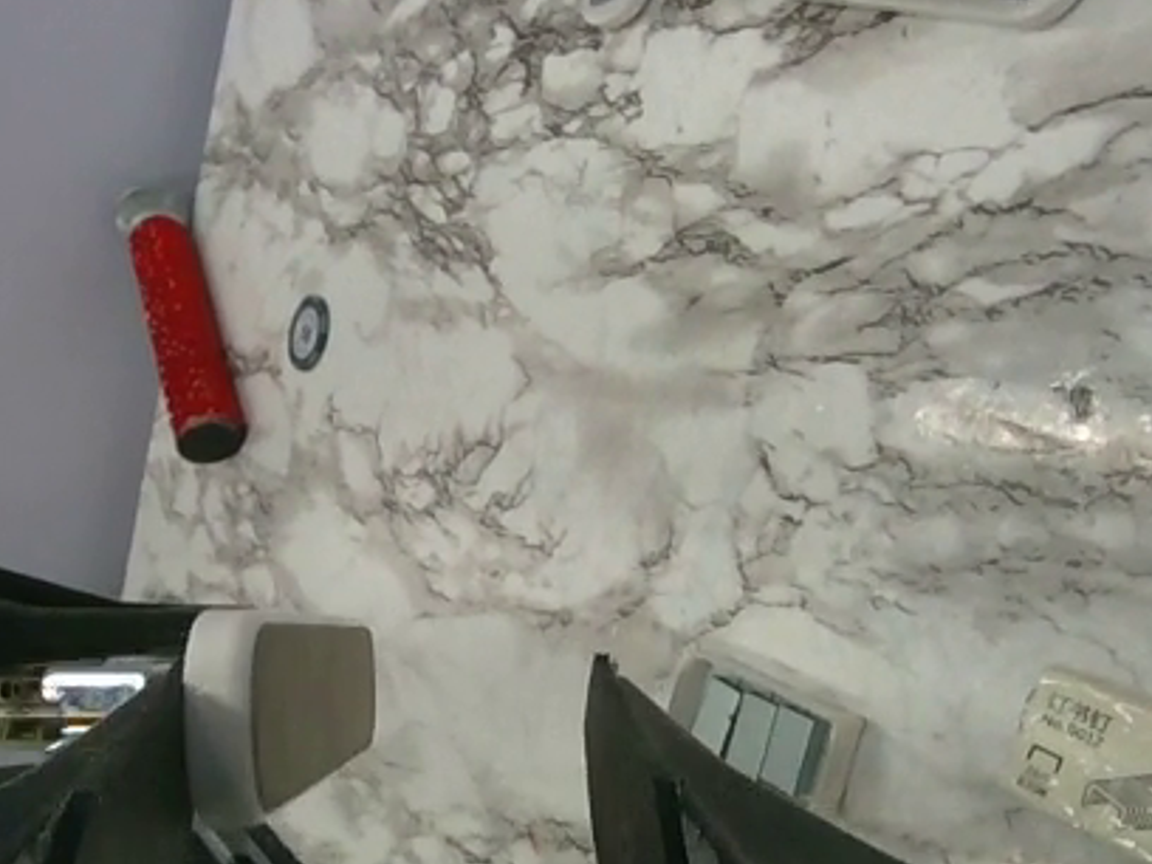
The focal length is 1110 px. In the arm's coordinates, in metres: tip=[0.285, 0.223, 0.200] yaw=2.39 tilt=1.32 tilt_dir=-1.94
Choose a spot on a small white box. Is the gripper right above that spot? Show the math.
Small white box: pixel (1116, 760)
Spot straight below the gripper: (1037, 745)
Error right in the image ≈ 0.015 m
Error up in the image ≈ -0.005 m
Image right, in the arm's axes = (cos(yaw), sin(yaw)) = (cos(2.39), sin(2.39)) = (-0.731, 0.683)
Image up, in the arm's axes = (-sin(yaw), cos(yaw)) = (-0.683, -0.731)
Move = error right × image right + error up × image up = 0.015 × (-0.731, 0.683) + (-0.005) × (-0.683, -0.731) = (-0.008, 0.014) m
Target = tip + move = (0.285, 0.223) + (-0.008, 0.014) = (0.277, 0.237) m
Distance to move = √((-0.008)² + 0.014²) = 0.016 m
Lined up (within 0.02 m)? 0.016 < 0.02, so yes
